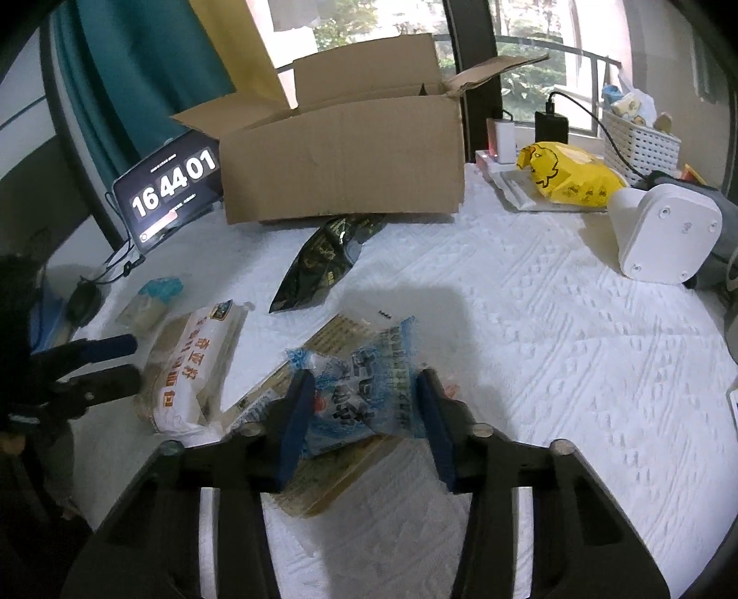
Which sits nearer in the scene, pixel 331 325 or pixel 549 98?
pixel 331 325

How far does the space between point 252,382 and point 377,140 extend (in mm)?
225

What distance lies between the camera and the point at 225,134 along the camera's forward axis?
279 mm

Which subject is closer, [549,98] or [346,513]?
[346,513]

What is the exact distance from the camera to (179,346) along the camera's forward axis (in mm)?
180

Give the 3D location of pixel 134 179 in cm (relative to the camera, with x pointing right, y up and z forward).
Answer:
(-44.0, 23.1, 37.1)

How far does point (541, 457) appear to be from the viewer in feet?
0.197

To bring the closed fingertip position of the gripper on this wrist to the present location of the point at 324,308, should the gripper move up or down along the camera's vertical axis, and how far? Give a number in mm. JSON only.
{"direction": "up", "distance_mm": 30}

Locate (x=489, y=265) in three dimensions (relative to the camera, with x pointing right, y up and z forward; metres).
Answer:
(0.101, 0.028, 0.214)

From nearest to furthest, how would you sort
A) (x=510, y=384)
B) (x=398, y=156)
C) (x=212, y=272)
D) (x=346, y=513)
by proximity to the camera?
(x=346, y=513) → (x=510, y=384) → (x=398, y=156) → (x=212, y=272)

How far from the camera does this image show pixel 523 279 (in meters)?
0.195

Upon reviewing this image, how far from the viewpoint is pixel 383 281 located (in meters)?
0.227

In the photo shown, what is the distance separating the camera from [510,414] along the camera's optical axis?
0.426ft

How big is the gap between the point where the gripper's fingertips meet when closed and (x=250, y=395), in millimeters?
74

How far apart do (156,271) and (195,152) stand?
25.0 cm

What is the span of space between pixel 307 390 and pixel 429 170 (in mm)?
210

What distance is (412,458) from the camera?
127mm

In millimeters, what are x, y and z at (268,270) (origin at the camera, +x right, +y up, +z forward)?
(-98, 30, 275)

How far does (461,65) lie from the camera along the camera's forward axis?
0.321 m

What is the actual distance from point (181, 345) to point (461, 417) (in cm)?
19.6

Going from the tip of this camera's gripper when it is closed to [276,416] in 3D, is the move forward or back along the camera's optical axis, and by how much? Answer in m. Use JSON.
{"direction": "back", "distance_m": 0.046}

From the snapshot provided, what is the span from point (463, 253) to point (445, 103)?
13.8 centimetres

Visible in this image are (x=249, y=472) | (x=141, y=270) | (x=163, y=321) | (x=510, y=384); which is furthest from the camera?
(x=141, y=270)

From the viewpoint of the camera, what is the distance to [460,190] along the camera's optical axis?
9.15 inches

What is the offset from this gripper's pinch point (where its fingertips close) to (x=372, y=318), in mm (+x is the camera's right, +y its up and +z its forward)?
(4, 24, 72)

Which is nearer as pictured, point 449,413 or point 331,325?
point 449,413

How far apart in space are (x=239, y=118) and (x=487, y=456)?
448 millimetres
